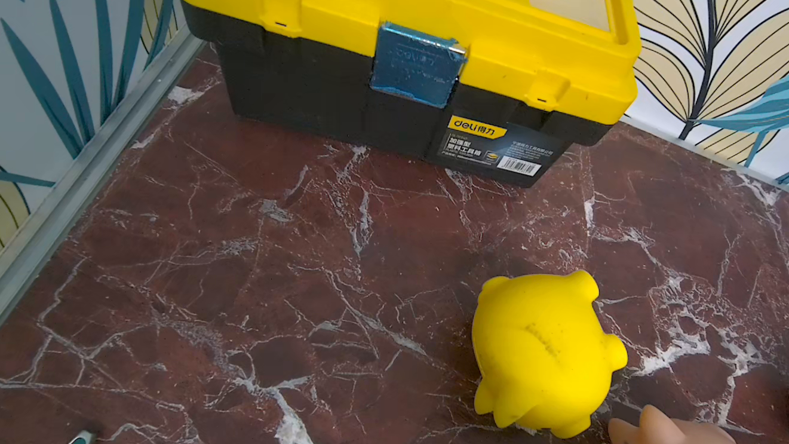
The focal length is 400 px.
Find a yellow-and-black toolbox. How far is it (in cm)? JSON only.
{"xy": [414, 21], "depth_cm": 28.9}
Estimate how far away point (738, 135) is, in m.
0.572
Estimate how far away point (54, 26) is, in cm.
33.7
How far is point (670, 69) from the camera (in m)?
0.520
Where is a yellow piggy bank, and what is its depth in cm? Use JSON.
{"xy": [546, 352], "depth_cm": 28.4}
